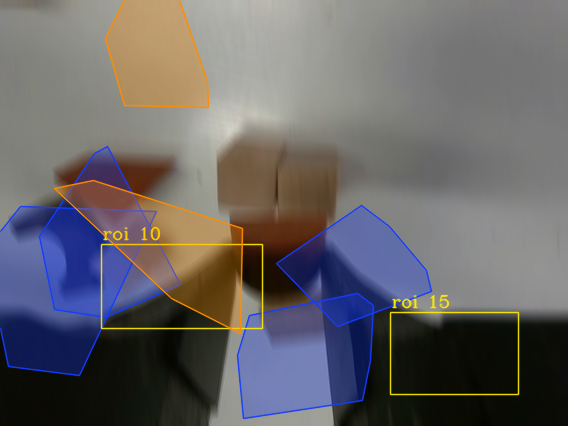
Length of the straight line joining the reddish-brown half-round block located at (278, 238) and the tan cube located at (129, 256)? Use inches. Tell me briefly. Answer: Around 5.2 inches, point to point.
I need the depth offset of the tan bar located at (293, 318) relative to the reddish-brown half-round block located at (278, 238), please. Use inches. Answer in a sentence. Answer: It's 4.6 inches farther away.
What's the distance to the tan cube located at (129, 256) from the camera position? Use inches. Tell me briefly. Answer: 8.3 inches, roughly.
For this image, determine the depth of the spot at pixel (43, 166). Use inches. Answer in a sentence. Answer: It's roughly 8.7 inches from the lens.
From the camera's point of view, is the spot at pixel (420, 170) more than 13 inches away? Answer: no
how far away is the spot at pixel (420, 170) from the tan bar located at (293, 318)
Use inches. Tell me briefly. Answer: Somewhere around 5.0 inches.
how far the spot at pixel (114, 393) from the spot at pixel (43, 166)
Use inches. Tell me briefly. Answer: Around 8.7 inches.
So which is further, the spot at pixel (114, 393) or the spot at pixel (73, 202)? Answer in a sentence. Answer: The farther one is the spot at pixel (73, 202).
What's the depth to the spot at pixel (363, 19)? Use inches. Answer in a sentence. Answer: It's about 6.3 inches away.
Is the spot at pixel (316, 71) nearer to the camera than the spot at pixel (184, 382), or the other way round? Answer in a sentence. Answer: I'd say the spot at pixel (184, 382).
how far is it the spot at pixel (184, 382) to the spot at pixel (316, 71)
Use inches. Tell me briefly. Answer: approx 5.9 inches
